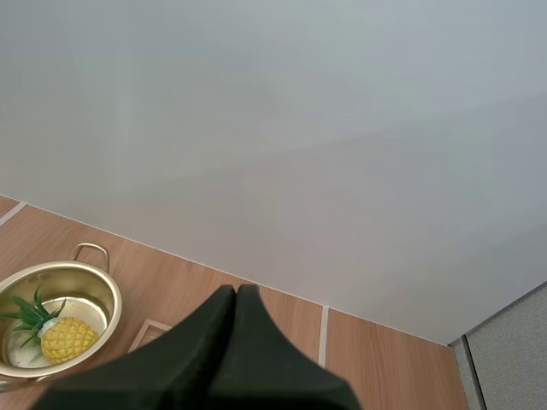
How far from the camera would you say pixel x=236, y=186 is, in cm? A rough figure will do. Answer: 49 cm
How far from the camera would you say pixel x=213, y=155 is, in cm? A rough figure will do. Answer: 46 cm
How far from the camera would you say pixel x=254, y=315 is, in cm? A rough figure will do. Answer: 9 cm
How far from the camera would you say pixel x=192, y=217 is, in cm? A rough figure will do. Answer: 56 cm
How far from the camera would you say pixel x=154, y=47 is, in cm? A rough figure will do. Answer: 37 cm
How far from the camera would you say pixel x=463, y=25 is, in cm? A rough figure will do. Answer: 30 cm
